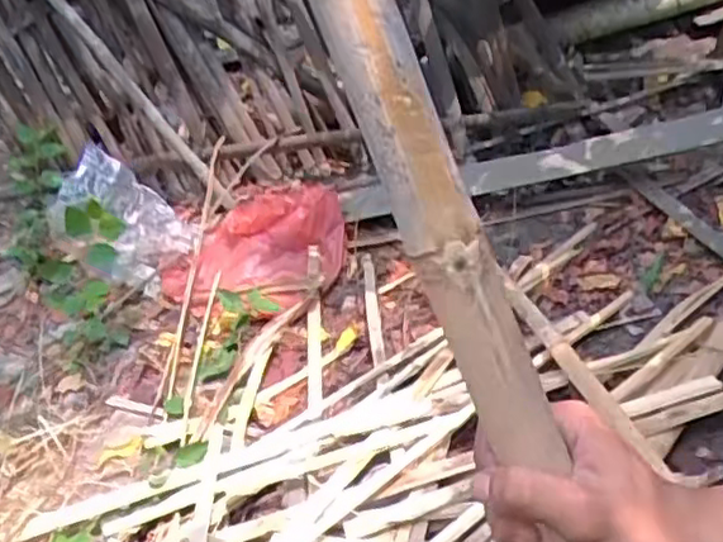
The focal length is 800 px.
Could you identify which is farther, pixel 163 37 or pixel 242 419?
pixel 163 37

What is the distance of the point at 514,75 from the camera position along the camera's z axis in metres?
1.643

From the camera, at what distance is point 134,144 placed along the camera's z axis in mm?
1817

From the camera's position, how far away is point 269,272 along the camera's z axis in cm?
152.5

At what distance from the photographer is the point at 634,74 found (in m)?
1.683

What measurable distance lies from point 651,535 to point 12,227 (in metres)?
1.767

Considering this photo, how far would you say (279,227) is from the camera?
1.530 m

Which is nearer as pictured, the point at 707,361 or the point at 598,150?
the point at 707,361

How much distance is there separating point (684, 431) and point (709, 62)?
1.035m

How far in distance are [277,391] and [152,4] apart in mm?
810

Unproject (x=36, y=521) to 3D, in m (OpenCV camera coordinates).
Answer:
(-0.443, 0.341, 1.112)

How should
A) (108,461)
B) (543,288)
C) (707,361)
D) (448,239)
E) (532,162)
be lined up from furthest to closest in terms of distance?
(532,162) > (543,288) > (108,461) > (707,361) > (448,239)

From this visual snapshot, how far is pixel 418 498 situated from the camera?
1.000 metres

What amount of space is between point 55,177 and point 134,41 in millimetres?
351

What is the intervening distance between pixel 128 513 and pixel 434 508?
43.0 cm

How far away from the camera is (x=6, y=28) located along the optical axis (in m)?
1.633

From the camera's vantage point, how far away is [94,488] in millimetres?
1176

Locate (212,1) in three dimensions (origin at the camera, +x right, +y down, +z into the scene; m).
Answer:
(-0.294, -0.530, 1.590)

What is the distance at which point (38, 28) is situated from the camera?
1622mm

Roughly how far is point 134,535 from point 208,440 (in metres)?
0.156

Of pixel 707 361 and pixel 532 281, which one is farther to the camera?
pixel 532 281

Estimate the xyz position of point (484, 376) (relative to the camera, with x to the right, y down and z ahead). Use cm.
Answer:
(5.9, 5.1, 38.3)

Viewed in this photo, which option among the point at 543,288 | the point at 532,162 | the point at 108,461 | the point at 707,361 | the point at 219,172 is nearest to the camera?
the point at 707,361
